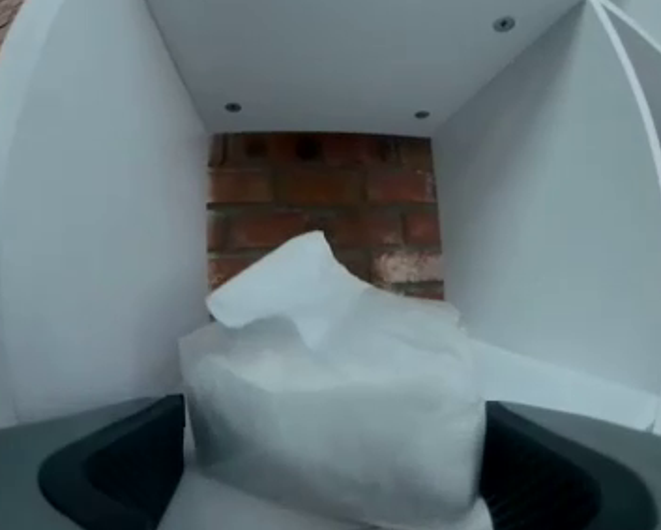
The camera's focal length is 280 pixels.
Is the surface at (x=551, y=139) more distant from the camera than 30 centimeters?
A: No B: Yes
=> A: No
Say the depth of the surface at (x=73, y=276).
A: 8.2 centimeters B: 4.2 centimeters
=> A: 8.2 centimeters
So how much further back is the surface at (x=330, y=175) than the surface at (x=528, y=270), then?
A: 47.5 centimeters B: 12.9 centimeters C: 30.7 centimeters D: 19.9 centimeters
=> D: 19.9 centimeters
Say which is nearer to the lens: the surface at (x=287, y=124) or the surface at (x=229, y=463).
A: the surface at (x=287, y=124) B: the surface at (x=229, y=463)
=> B: the surface at (x=229, y=463)
